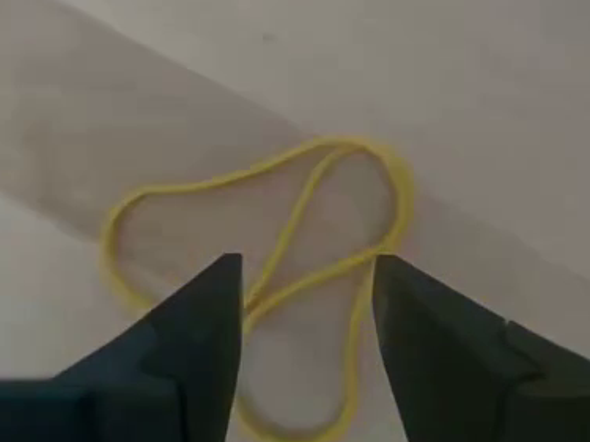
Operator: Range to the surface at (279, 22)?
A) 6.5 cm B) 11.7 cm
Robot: B) 11.7 cm
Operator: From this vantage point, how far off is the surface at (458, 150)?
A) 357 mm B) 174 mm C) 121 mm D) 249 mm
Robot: C) 121 mm
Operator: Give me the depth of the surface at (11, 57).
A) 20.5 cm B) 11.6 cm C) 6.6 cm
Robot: B) 11.6 cm
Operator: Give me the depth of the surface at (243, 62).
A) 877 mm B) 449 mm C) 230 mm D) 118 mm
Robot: D) 118 mm
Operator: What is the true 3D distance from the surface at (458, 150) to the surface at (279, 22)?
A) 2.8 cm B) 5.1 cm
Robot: B) 5.1 cm
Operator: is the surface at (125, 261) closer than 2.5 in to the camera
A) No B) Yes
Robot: A) No
